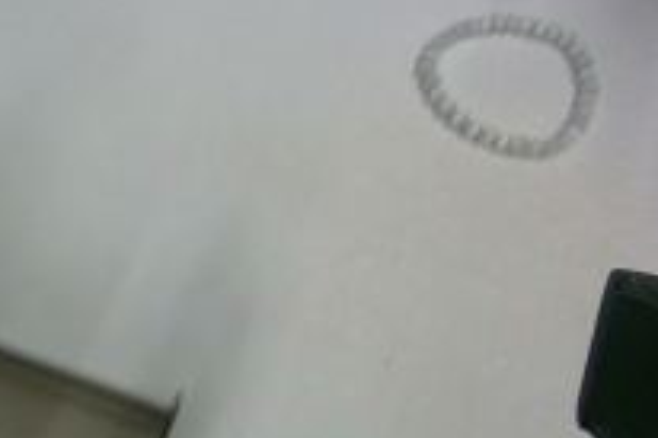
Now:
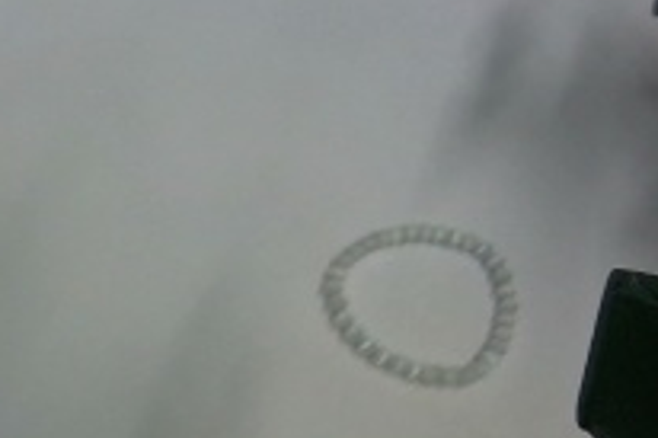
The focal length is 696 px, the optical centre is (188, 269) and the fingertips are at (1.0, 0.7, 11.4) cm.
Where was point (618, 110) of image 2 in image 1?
out of view
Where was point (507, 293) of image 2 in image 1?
[588, 77]
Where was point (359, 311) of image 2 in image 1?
[451, 89]
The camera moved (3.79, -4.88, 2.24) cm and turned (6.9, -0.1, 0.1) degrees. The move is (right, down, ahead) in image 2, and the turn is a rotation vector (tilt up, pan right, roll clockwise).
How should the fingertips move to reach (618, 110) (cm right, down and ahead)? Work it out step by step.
Same point in image 1: out of view, so can't triangulate
Depth by eye ≈ 29.1 cm
Right of the camera = (x − centre x) × depth / focal length = (618 − 188) × 29.1 / 696 = 18.0 cm
Down from the camera = (y − centre y) × depth / focal length = (110 − 269) × 29.1 / 696 = -6.6 cm
From the fingertips = (right, down, depth) − fingertips = (18.0, -6.6, 29.1) − (1.0, 0.7, 11.4) = (17.0, -7.3, 17.7) cm
Between the fingers? no
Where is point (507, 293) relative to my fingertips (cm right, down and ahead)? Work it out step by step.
Same point in image 1: (588, 77)
Lens distortion: small
Corrected for the turn = (588, 77) rotated by (-6.9, 0.1, -0.1) degrees = (579, 164)
Disparity in y = 164 − 293 = -129 px
Pixels from centre = 164 − 269 = -105 px
Depth = (focal length × move down − pixels from centre × move ahead) / disparity = (696 × (-4.88) − (-105) × 2.24) / (-129) = (-3396.48 − (-235.2)) / (-129) = -3161.28 / (-129) = 24.5 cm
Right of the camera = (x − centre x) × depth / focal length = (507 − 188) × 24.5 / 696 = 11.2 cm
Down from the camera = (y − centre y) × depth / focal length = (293 − 269) × 24.5 / 696 = 0.8 cm
From the fingertips = (right, down, depth) − fingertips = (11.2, 0.8, 24.5) − (1.0, 0.7, 11.4) = (10.2, 0.1, 13.1) cm
Between the fingers? no
